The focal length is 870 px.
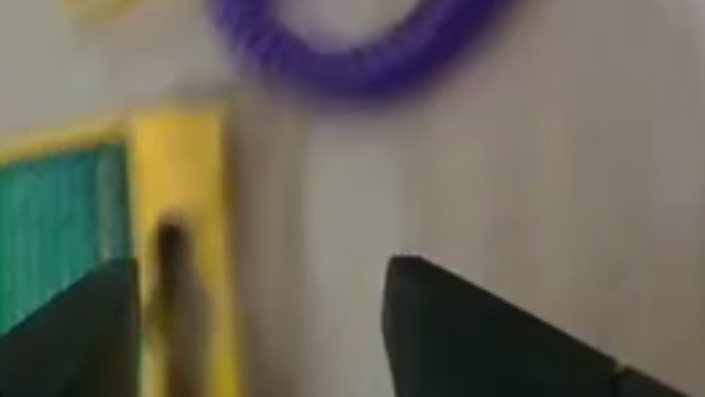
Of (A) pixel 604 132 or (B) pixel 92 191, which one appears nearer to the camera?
(A) pixel 604 132

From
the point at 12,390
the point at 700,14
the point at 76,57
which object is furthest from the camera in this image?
the point at 76,57

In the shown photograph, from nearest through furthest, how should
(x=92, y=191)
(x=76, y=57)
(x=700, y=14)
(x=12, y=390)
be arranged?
(x=12, y=390) < (x=700, y=14) < (x=92, y=191) < (x=76, y=57)

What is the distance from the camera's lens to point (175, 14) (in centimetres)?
15.4

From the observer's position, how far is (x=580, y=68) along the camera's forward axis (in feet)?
0.387

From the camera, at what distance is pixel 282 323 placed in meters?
0.127

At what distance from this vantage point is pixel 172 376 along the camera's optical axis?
13.0cm

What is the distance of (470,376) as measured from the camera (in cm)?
8.6

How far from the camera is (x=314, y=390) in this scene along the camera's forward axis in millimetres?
125

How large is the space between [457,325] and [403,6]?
0.189 ft

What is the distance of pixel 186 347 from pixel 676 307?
6.6 cm

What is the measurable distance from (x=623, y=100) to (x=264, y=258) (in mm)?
53

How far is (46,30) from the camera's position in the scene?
0.540 ft

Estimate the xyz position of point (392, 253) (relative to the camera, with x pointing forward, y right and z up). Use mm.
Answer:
(123, 5, -7)

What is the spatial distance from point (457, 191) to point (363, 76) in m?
0.022

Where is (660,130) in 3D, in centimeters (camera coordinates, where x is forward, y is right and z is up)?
(11.4, 3.7, 0.9)

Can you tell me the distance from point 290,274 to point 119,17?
0.065m

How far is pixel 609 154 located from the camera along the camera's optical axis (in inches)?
4.56

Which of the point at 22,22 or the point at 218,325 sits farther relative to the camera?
the point at 22,22

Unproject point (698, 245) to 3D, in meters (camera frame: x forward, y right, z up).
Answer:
(0.112, 0.040, -0.005)

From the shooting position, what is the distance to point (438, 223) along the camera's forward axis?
0.122 metres

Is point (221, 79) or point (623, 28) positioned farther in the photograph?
point (221, 79)
